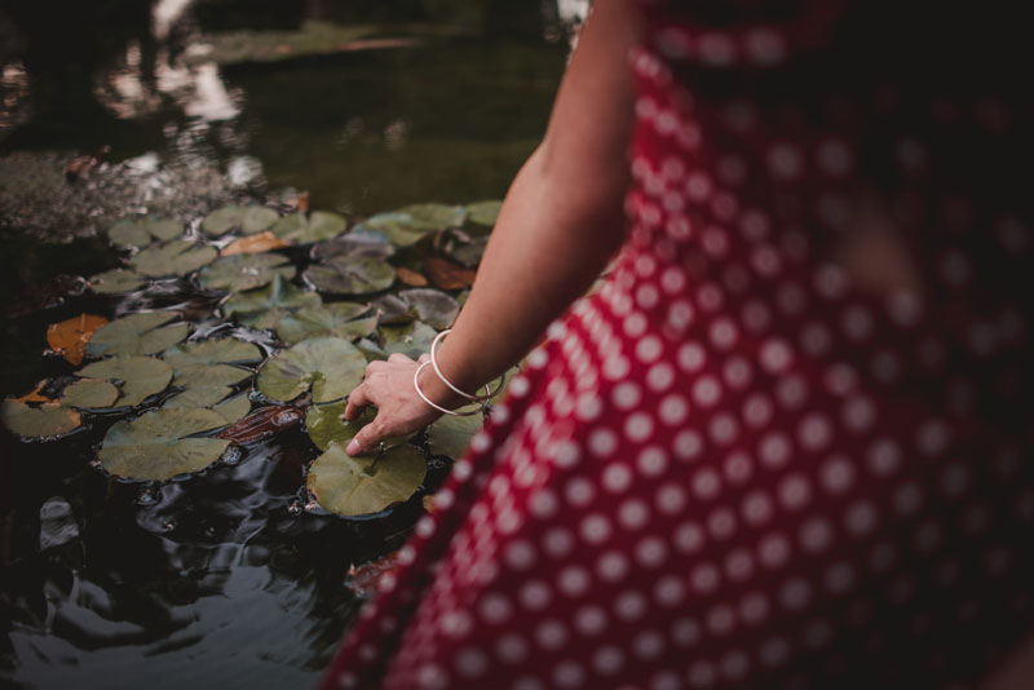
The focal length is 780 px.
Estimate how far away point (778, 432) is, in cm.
31.5
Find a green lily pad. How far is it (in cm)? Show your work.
Position in the image: (162, 445)
Endpoints: (100, 456), (225, 425)
Size in the image = sqrt((225 - 100)**2 + (456 - 425)**2) = 129 px
Real size ~ 12.0 cm
Distance = focal length * real size / size in the image = 780 * 12.0 / 129 = 72.6 cm
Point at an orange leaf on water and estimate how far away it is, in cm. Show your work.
Position in the image: (253, 244)
Endpoints: (220, 252), (287, 243)
Size in the image = sqrt((287 - 220)**2 + (252 - 243)**2) = 68 px
Real size ~ 9.0 cm
Distance = focal length * real size / size in the image = 780 * 9.0 / 68 = 103.2 cm
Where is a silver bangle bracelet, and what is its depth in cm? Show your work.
Position in the image: (436, 405)
Endpoints: (412, 379), (468, 416)
Size in the image = sqrt((468 - 412)**2 + (416 - 379)**2) = 67 px
Real size ~ 4.8 cm
Distance = focal length * real size / size in the image = 780 * 4.8 / 67 = 55.9 cm
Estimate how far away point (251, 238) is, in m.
1.05
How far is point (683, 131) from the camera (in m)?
0.32
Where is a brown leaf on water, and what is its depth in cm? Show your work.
Position in the image: (263, 424)
Endpoints: (219, 437), (301, 411)
Size in the image = sqrt((301 - 219)**2 + (437 - 411)**2) = 86 px
Real size ~ 8.5 cm
Distance = focal length * real size / size in the image = 780 * 8.5 / 86 = 77.1 cm
